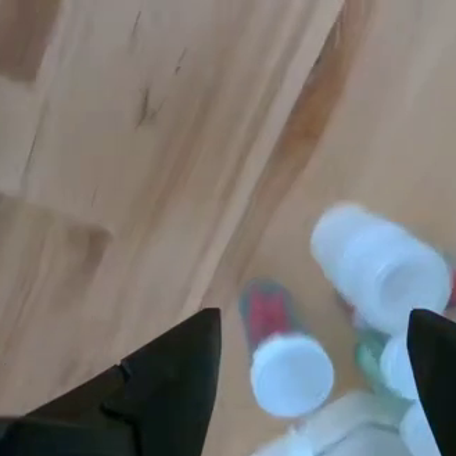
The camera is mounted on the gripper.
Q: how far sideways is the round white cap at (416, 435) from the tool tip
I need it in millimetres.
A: 44 millimetres right, approximately.
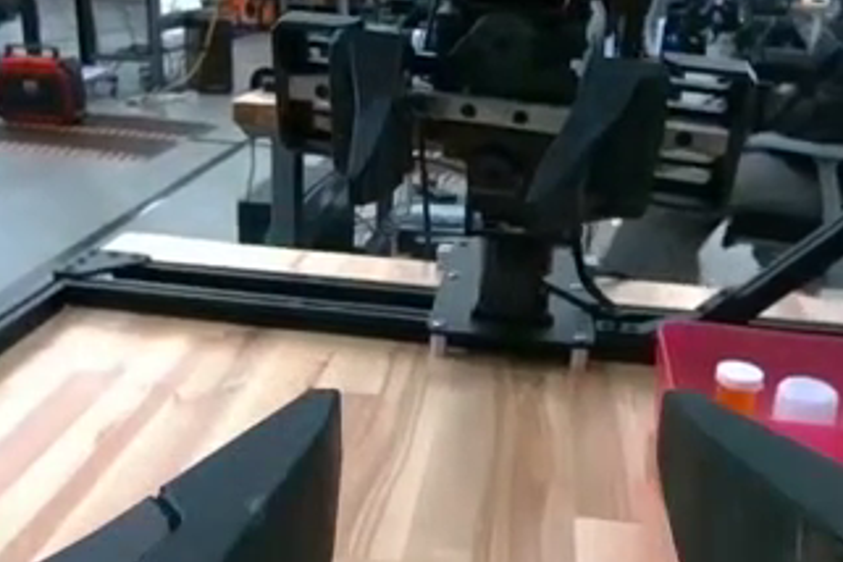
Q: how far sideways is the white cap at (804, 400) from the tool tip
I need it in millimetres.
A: 197 millimetres right, approximately.
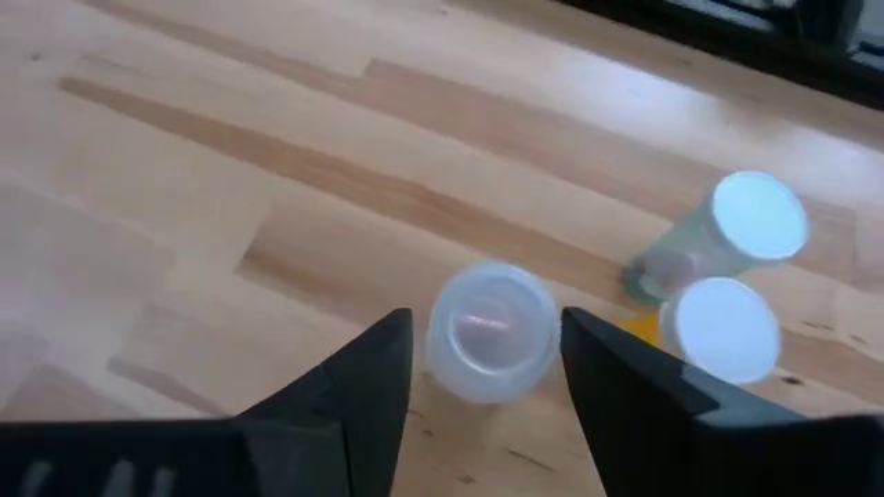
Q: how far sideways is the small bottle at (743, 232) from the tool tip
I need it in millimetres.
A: 65 millimetres right, approximately.
